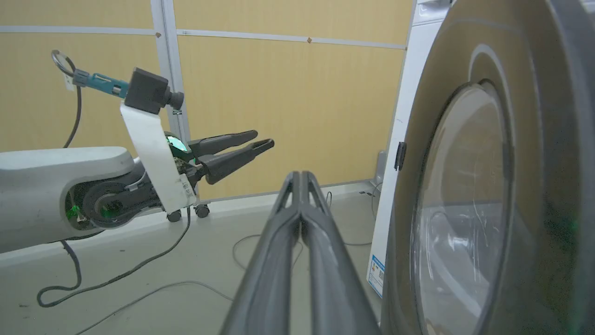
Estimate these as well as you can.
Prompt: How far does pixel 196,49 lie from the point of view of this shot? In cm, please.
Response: 84.7 centimeters

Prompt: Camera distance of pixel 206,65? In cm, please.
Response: 87.6 centimeters

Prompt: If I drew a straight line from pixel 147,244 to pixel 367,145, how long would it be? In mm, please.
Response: 1145 millimeters

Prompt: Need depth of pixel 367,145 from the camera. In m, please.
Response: 1.273 meters

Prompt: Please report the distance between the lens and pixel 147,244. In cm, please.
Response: 90.7 centimeters

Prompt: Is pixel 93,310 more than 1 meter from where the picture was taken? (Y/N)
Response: N

